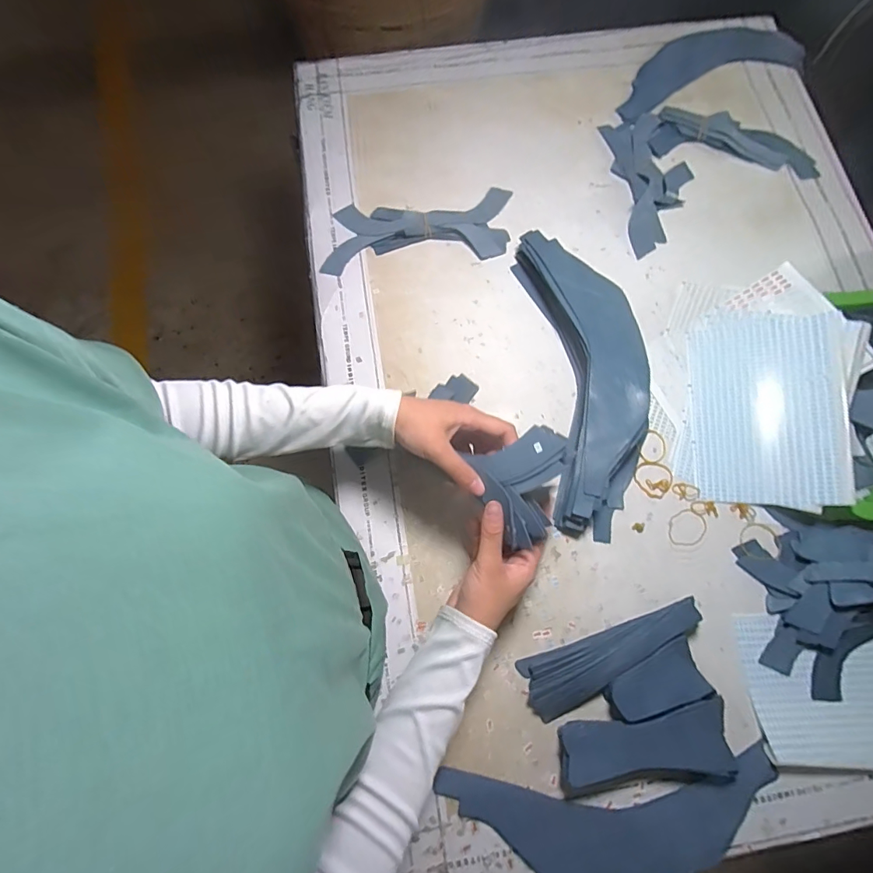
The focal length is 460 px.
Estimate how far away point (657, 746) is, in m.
0.405
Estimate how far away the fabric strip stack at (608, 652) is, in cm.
45.3
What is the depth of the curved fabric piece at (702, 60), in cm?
66.5
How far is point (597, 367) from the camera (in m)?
0.484
